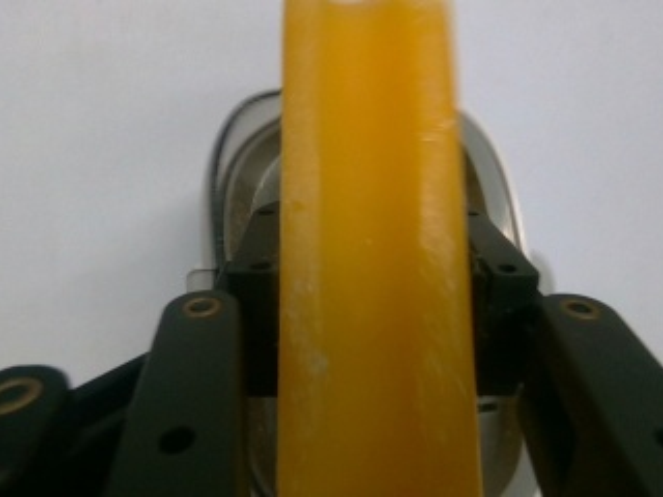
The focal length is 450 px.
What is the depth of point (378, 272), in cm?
7.4
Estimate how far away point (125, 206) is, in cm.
16.3
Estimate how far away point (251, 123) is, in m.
0.126
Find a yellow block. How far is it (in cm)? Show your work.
Location: (376, 384)
Edges: (282, 248), (467, 248)
Apparent size = 467 - 282 = 185 px
Actual size: about 3.1 cm
Depth = focal length * actual size / apparent size = 450 * 3.1 / 185 = 7.5 cm
